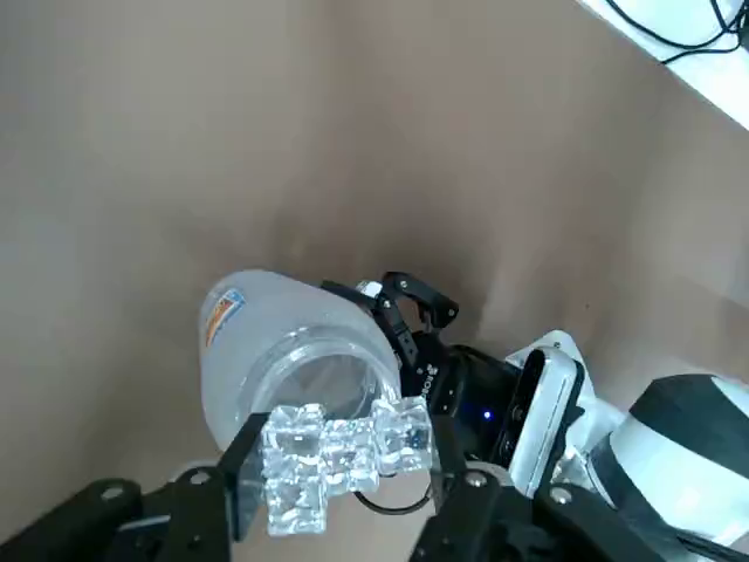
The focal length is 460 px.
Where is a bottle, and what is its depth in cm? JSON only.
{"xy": [284, 342], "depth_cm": 17.5}
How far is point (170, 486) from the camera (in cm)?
11.1
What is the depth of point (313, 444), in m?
0.138
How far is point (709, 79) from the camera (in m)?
0.585
